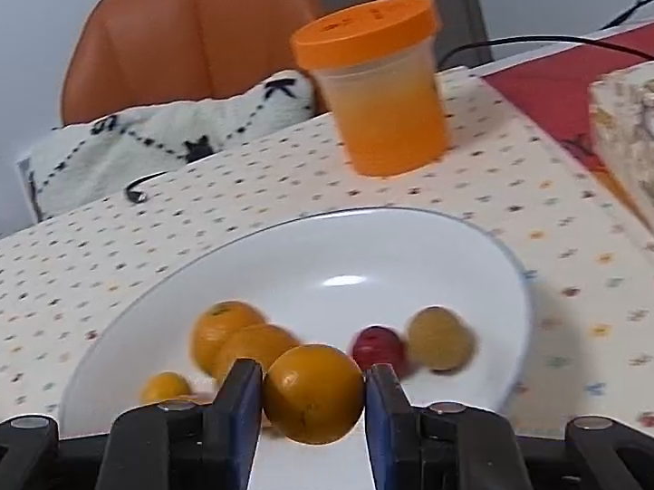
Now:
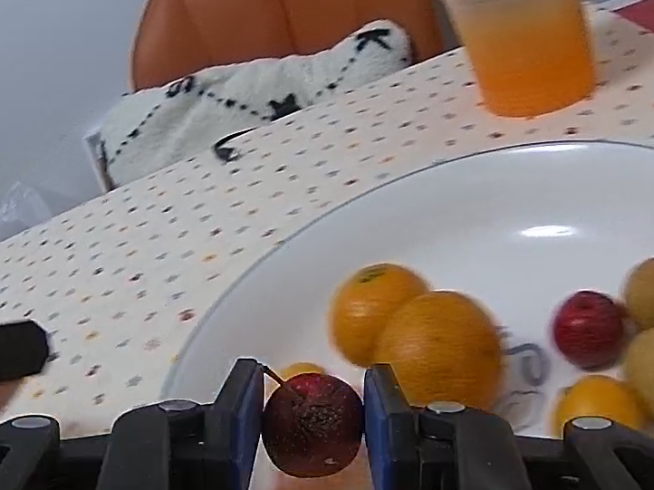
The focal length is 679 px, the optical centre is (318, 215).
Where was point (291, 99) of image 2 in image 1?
[204, 140]
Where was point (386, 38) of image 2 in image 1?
[291, 87]
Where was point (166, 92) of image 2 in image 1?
[91, 129]
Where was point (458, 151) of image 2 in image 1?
[320, 206]
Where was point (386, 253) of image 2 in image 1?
[240, 292]
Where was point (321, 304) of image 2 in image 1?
[186, 330]
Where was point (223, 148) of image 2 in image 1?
[133, 192]
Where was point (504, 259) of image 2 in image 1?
[330, 299]
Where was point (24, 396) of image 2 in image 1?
out of view
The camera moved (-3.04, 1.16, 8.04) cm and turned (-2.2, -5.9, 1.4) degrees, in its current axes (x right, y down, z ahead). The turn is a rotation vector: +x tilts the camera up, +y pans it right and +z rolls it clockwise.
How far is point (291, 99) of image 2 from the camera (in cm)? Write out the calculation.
Match in image 1: (204, 140)
Lens distortion: small
Without the rotation = (204, 140) rotated by (2.2, 5.9, -1.4) degrees = (272, 116)
Disparity in x = 272 - 291 = -19 px
Pixels from centre = 272 - 318 = -46 px
Depth = (focal length * move right - pixels from centre * move ahead) / disparity = (679 * (-3.04) - (-46) * 8.04) / (-19) = (-2064.16 - (-369.84)) / (-19) = -1694.32 / (-19) = 89.2 cm
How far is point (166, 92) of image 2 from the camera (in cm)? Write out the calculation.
Match in image 1: (91, 129)
Lens distortion: too large to triangulate
Estimated depth: about 91.0 cm
